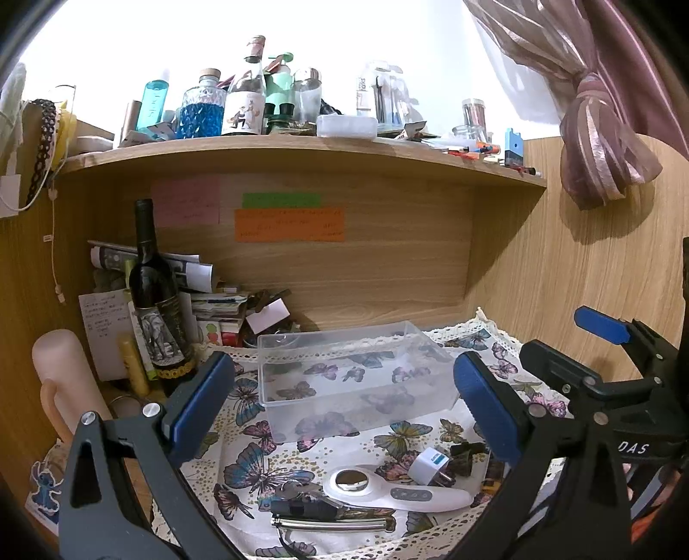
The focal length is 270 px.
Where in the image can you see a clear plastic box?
(353, 375)

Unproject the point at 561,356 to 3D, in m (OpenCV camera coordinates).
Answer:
(0.108, 0.039, 0.095)

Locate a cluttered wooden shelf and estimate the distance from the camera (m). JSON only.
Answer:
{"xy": [302, 151], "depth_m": 0.262}

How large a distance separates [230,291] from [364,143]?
325mm

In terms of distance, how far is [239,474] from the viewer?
209 millimetres

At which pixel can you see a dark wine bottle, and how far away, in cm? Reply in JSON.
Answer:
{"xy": [155, 302], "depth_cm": 26.8}

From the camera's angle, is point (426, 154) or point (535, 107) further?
point (535, 107)

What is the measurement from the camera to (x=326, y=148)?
256 millimetres

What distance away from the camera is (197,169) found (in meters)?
0.349

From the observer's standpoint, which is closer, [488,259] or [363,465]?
[363,465]

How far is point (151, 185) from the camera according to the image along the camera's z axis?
380 mm

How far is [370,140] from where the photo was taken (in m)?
0.264

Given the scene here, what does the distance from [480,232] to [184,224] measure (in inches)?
24.60

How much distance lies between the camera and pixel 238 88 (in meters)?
0.241

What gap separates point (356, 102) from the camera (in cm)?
40.9

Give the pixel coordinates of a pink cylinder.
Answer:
[65, 379]

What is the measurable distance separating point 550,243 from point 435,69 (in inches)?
19.16

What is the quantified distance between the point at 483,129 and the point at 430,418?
0.507m

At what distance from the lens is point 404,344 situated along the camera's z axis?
0.467 meters

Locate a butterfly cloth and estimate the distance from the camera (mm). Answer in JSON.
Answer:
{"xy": [254, 431], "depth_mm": 275}

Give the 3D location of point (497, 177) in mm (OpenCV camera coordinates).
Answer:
(238, -157, 343)

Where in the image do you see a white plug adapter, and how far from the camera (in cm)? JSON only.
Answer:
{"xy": [431, 463], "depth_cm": 20.5}
